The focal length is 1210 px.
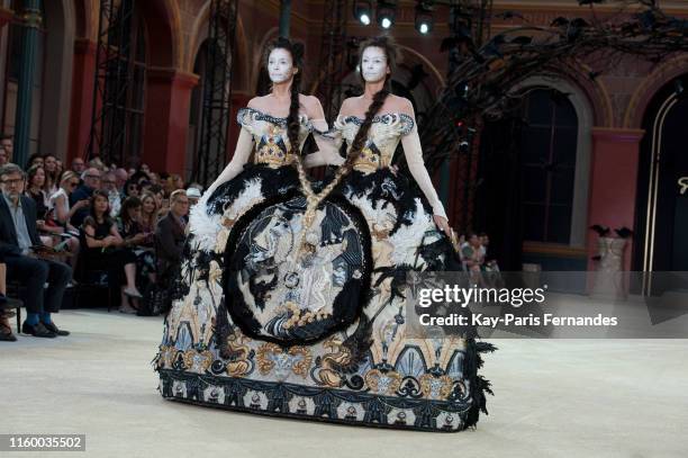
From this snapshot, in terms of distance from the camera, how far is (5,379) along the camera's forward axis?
5727mm

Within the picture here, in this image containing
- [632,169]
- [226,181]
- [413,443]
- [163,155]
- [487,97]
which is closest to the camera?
[413,443]

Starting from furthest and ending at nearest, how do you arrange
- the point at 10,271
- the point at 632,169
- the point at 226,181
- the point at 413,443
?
the point at 632,169 → the point at 10,271 → the point at 226,181 → the point at 413,443

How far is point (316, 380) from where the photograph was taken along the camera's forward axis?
5184 mm

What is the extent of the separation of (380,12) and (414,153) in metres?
11.1

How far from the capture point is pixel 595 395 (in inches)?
271

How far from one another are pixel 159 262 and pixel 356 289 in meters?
5.56

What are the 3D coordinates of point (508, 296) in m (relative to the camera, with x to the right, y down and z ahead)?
(1.17, 0.48, 8.63)

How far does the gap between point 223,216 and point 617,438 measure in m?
2.01

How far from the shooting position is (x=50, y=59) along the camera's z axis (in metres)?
14.4

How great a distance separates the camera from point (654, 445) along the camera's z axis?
5.14 metres

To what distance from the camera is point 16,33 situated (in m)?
13.7

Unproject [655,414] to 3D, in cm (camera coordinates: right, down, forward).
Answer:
(159, 95, 618)

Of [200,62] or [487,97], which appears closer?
[487,97]

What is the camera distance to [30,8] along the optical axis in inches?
471

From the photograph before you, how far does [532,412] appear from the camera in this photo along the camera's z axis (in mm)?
5945

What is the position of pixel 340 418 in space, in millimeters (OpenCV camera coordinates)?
(-17, 800, 5129)

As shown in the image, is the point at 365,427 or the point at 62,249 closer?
the point at 365,427

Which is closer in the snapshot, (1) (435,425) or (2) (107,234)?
(1) (435,425)

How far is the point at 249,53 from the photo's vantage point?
19.0m

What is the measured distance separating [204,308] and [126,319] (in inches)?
188

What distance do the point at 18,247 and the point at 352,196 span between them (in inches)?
128

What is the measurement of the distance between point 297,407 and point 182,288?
2.66 feet
